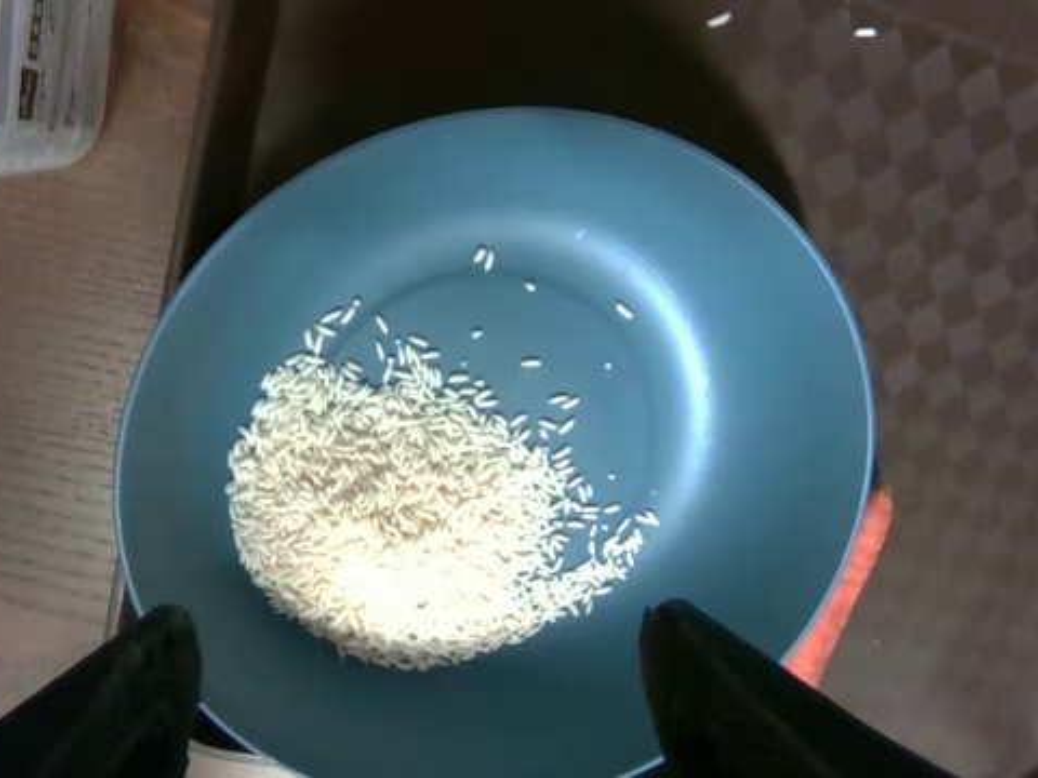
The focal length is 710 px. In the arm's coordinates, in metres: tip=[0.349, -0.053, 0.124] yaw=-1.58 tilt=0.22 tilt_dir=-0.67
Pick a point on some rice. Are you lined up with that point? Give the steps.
Rice: at (396, 500)
Going straight down, the gripper lands at: (364, 383)
Gap right in the picture ~ 0.010 m
Gap up in the picture ~ -0.038 m
Picture right, in the arm's axes = (cos(yaw), sin(yaw)) = (cos(-1.58), sin(-1.58)) = (-0.009, -1.000)
Picture up, in the arm's axes = (-sin(yaw), cos(yaw)) = (1.000, -0.009)
Move = gap right * picture right + gap up * picture up = 0.010 * (-0.009, -1.000) + (-0.038) * (1.000, -0.009) = (-0.038, -0.010) m
Goal = tip + move = (0.349, -0.053) + (-0.038, -0.010) = (0.311, -0.063) m
Length of the move = sqrt((-0.038)**2 + (-0.010)**2) = 0.039 m
Lined up (within 0.02 m)? 0.039 >= 0.02, so no
